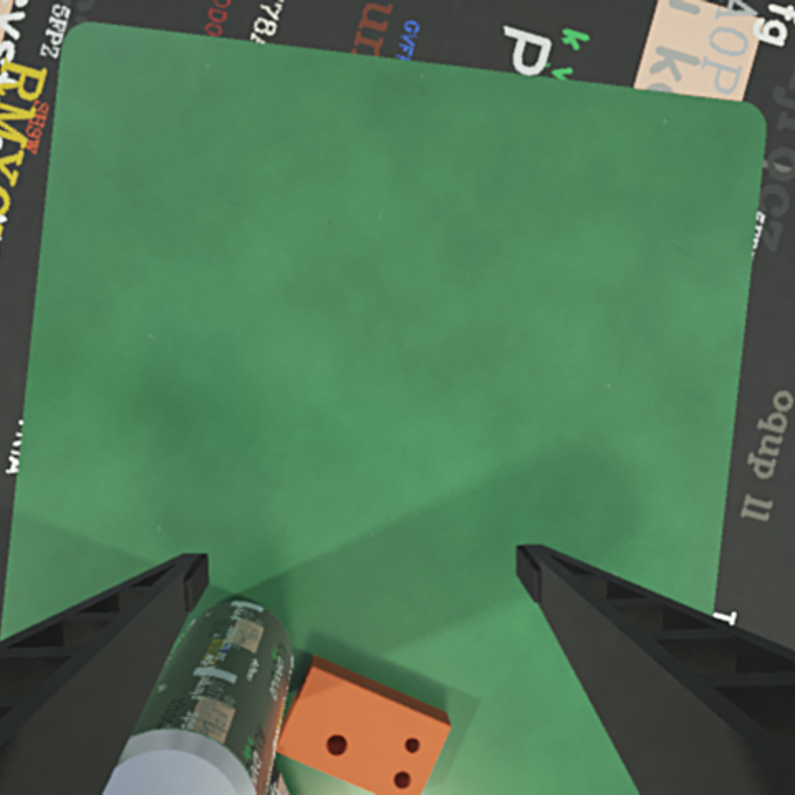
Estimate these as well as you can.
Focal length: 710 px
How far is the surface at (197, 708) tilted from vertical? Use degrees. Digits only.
0

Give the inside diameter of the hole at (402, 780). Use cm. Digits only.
0.8

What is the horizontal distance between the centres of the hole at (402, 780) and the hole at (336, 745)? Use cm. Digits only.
3.5

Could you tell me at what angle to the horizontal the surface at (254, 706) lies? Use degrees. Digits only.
90

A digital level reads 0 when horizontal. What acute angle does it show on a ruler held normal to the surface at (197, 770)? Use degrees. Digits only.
90

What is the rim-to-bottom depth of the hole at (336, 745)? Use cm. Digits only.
1.1

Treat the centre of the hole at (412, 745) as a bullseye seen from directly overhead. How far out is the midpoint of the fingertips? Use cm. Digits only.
12.8

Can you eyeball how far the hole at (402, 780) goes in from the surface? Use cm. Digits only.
0.8

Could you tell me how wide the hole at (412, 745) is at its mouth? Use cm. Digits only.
0.7

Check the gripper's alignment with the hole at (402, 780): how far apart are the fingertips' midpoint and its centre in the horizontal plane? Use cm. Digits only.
14.3

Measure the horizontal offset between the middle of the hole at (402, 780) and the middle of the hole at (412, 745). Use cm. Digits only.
1.7

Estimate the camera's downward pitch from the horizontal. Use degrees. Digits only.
86

